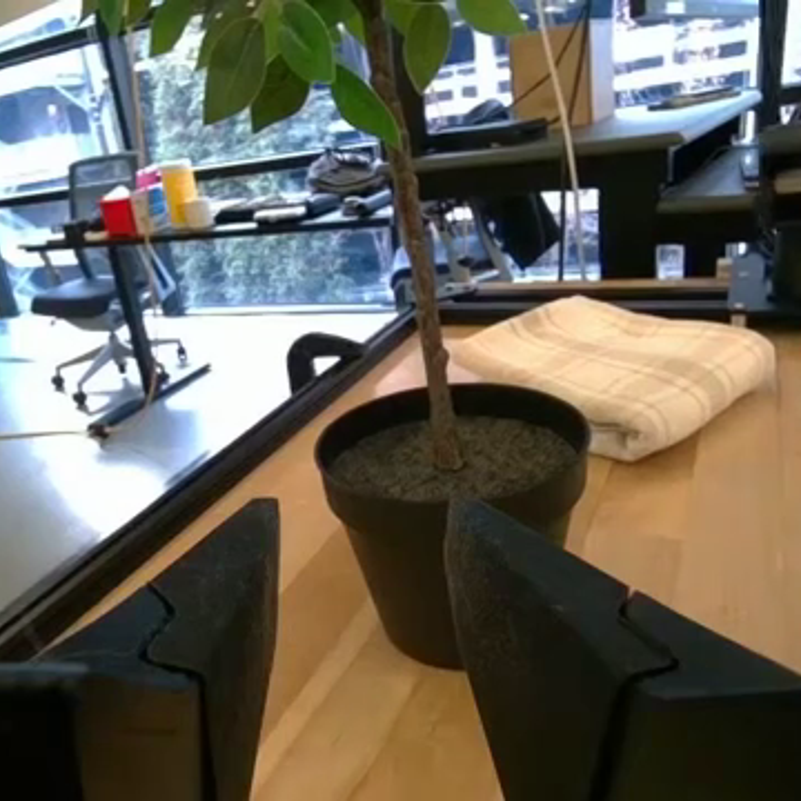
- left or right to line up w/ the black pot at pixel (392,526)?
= right
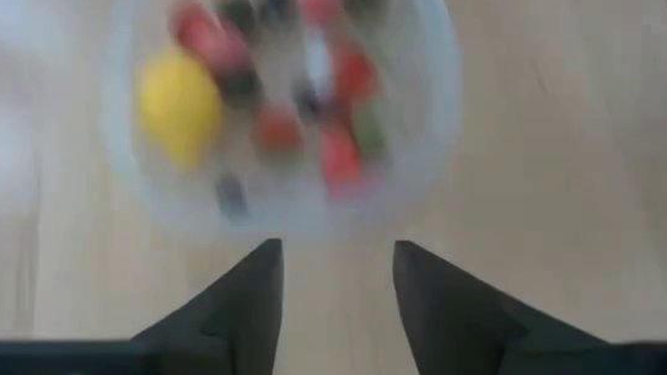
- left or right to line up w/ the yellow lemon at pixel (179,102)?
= left
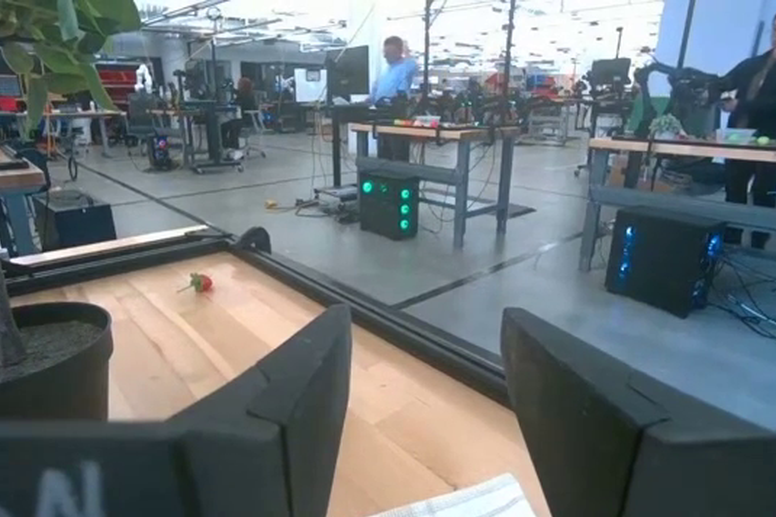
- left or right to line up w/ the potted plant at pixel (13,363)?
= left
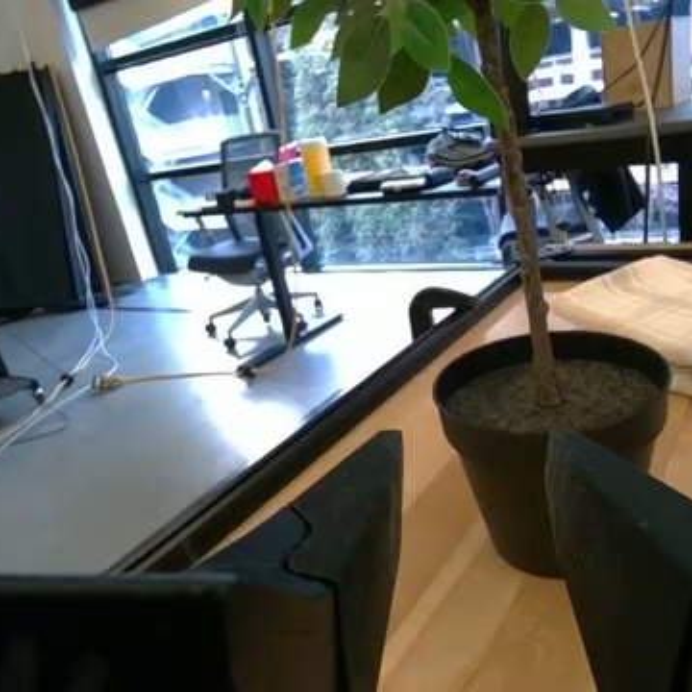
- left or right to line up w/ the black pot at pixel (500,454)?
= right
